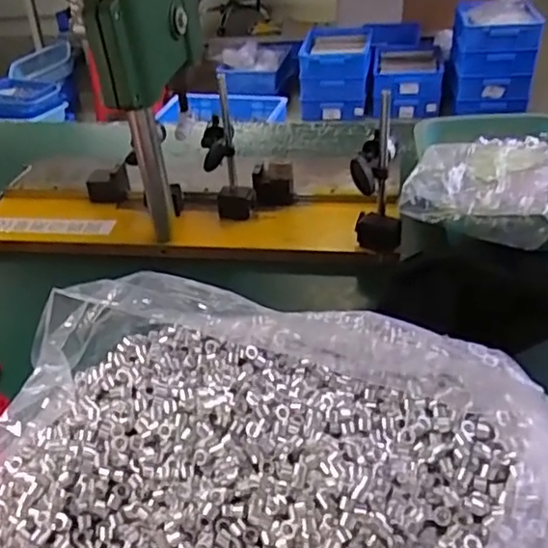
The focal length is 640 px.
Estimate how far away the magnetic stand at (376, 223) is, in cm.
74.9
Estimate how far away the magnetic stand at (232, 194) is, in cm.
85.6
